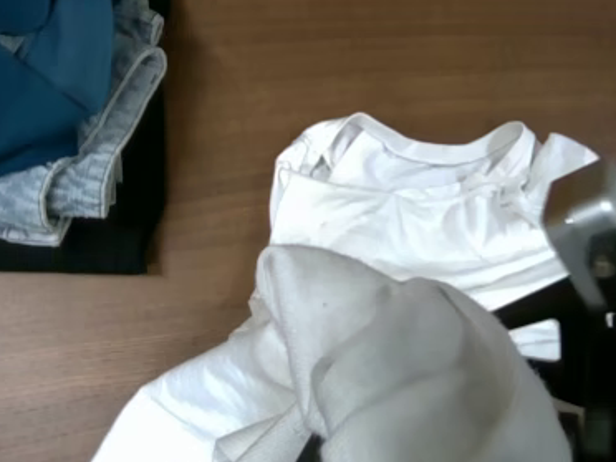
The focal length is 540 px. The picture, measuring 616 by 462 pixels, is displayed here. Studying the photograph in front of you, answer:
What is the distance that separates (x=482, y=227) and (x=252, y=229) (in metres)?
0.191

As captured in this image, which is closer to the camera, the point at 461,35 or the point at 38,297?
the point at 38,297

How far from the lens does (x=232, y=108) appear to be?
478 mm

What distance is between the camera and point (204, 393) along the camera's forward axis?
0.392m

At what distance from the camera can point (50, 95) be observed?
0.367 metres

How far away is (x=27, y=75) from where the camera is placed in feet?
1.221

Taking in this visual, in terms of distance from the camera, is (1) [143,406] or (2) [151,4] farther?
(2) [151,4]

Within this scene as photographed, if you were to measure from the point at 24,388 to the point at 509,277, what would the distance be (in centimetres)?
37.8

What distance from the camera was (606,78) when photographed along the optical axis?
50.9cm

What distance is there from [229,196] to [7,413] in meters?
0.222

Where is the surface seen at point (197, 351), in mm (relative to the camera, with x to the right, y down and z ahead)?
(-82, 93, 425)

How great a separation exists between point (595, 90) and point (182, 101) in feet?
1.294

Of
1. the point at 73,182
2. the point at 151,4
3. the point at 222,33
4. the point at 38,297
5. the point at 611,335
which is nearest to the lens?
the point at 611,335

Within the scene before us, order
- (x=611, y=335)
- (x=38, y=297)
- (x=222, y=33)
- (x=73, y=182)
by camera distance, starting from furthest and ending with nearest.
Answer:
(x=222, y=33), (x=38, y=297), (x=73, y=182), (x=611, y=335)

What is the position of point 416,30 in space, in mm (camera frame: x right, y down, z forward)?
(105, -193, 509)

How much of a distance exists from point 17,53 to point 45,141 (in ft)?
0.226

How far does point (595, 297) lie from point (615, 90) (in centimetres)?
43.8

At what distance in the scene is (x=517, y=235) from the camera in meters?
0.434

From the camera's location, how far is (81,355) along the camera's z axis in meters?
0.421

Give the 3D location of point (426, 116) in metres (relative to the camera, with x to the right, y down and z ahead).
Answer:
(0.110, -0.105, 0.486)

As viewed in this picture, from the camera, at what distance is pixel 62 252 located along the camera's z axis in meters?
0.418

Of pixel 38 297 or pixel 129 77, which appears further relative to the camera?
pixel 38 297

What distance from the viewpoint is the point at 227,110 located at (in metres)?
0.478
